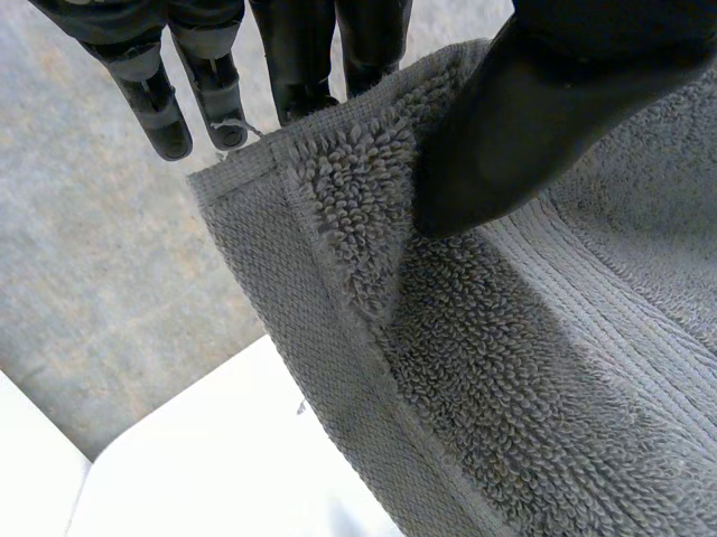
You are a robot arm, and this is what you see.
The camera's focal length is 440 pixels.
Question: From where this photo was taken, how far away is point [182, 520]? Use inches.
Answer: 14.8 inches.

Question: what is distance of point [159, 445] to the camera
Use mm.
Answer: 520 millimetres.

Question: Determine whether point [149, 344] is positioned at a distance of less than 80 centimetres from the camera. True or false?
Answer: True.

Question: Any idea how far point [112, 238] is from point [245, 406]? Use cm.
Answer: 28.8 centimetres.

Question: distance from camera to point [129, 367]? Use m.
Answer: 0.606 metres.

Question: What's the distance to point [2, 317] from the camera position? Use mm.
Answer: 543 millimetres.

